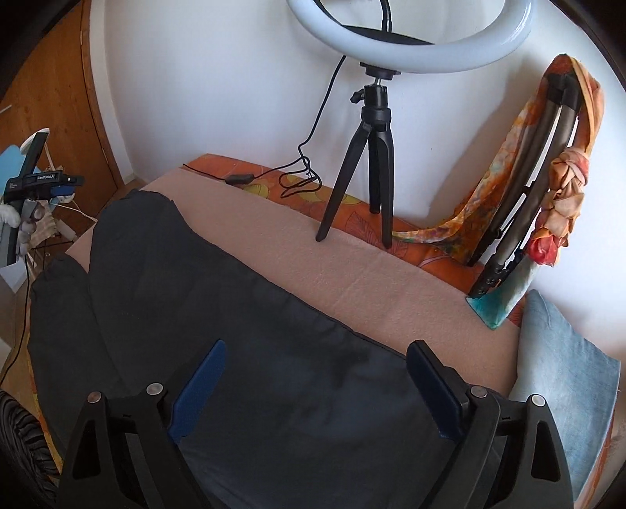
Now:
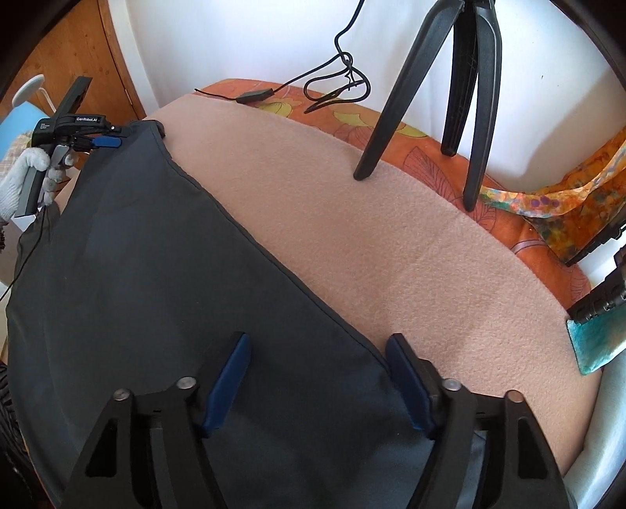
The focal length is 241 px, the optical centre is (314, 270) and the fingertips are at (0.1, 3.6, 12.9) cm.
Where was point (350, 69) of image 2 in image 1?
[308, 169]
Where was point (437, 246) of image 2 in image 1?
[366, 271]
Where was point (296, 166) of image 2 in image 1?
[280, 236]
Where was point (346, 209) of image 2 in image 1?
[310, 260]
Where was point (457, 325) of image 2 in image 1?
[382, 309]
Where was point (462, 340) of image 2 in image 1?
[385, 315]
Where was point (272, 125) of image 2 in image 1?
[258, 205]
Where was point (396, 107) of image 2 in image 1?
[338, 194]
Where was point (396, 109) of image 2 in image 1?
[338, 194]
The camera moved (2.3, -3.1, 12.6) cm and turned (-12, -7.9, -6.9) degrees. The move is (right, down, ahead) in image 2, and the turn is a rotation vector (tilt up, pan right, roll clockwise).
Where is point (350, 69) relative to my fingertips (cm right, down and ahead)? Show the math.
Match in image 1: (308, 169)
Lens distortion: too large to triangulate
Depth by eye ≈ 14.9 cm
Right of the camera ≈ 3.0 cm
Down from the camera ≈ -17.0 cm
From the fingertips = (right, down, depth) - fingertips = (3.0, -17.0, 14.9) - (0.1, 3.6, 12.9) = (2.9, -20.6, 2.0) cm
Between the fingers? no
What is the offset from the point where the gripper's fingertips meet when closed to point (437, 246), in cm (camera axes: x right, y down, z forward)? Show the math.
Match in image 1: (366, 271)
Lens distortion: too large to triangulate
Depth by eye ≈ 14.2 cm
Right of the camera ≈ 8.0 cm
Down from the camera ≈ -1.6 cm
From the fingertips = (right, down, depth) - fingertips = (8.0, -1.6, 14.2) - (0.1, 3.6, 12.9) = (7.9, -5.2, 1.3) cm
Between the fingers? no
